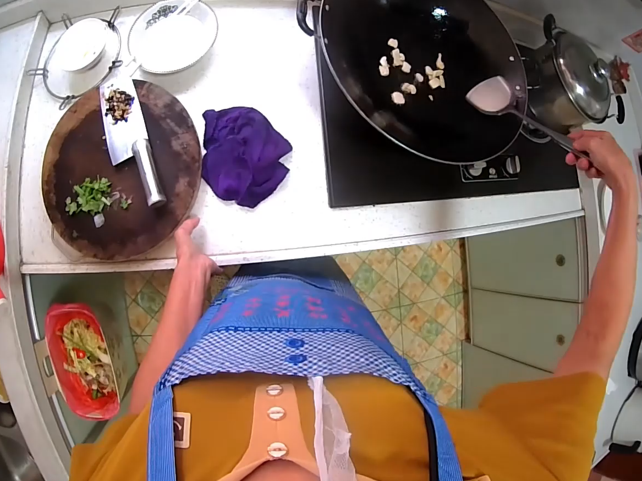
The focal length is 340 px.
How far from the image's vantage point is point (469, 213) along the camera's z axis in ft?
2.302

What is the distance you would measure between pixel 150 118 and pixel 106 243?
0.227 m

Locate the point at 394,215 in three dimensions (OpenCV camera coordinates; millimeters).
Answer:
(144, -48, 653)

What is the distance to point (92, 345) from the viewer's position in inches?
24.00

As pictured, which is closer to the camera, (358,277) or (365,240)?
(365,240)

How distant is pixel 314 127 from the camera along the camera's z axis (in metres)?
0.619

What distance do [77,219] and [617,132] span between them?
1151 mm

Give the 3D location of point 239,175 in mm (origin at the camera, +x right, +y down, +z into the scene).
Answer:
(-137, -106, 549)

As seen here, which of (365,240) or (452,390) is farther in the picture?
(452,390)

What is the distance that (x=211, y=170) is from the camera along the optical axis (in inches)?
22.05

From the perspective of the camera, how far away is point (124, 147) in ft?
1.597

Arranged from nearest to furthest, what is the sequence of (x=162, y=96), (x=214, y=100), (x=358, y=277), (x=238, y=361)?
(x=238, y=361), (x=162, y=96), (x=214, y=100), (x=358, y=277)

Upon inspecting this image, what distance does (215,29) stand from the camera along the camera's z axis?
53.2cm

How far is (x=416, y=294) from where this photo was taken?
148.1 centimetres

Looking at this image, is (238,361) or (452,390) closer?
(238,361)

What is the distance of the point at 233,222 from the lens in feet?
1.921

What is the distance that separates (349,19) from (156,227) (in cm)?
52.2

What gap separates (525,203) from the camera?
735 mm

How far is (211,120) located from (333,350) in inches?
18.30

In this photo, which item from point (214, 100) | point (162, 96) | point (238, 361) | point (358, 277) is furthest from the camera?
point (358, 277)

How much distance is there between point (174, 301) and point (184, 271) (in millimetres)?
50

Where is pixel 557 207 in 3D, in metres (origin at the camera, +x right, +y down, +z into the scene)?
(0.654, -0.075, 0.767)

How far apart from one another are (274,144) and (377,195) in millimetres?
217
